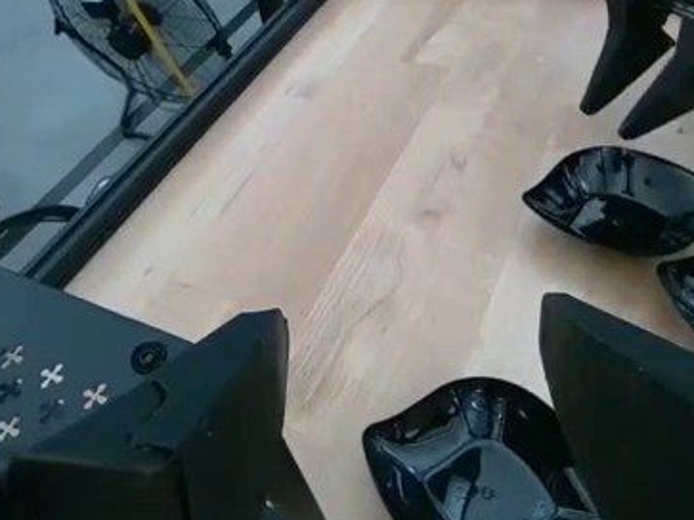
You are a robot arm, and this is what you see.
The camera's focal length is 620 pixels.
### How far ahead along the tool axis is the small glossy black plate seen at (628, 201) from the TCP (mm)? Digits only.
236

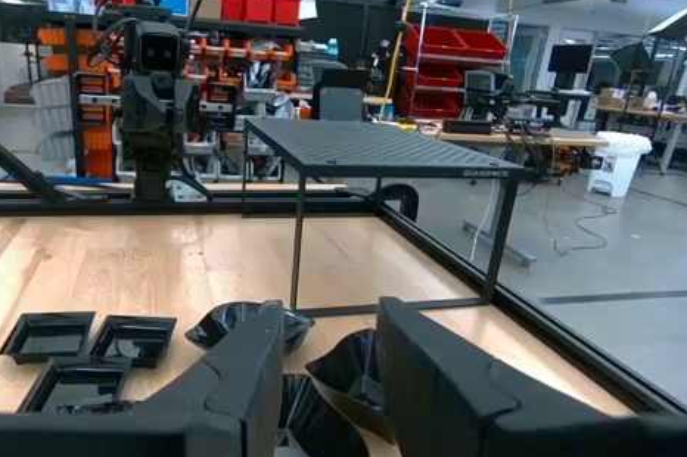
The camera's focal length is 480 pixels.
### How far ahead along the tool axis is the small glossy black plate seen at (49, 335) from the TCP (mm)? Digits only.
255

